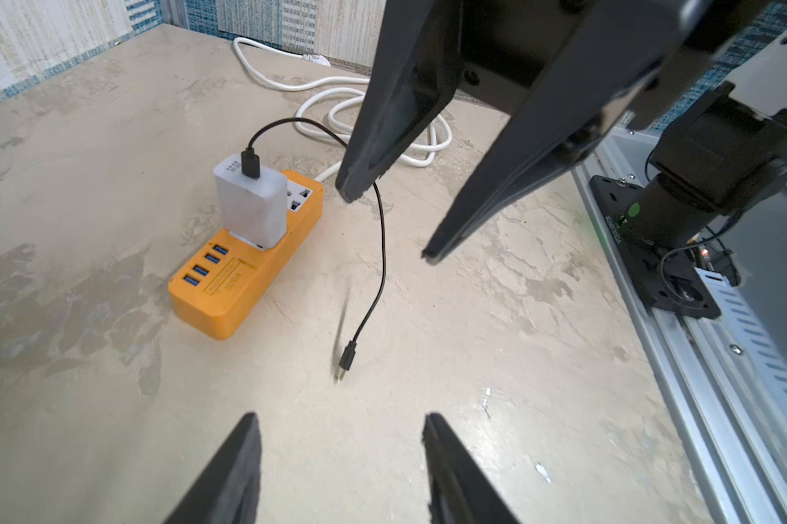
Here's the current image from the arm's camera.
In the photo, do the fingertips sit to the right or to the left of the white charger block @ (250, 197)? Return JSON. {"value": "right"}
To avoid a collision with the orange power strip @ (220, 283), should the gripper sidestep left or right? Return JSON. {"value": "right"}
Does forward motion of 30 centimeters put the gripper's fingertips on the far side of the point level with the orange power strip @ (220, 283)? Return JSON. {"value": true}
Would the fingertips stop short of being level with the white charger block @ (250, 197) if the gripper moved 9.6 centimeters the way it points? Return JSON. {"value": true}
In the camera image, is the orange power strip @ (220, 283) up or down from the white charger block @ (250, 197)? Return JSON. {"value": "down"}
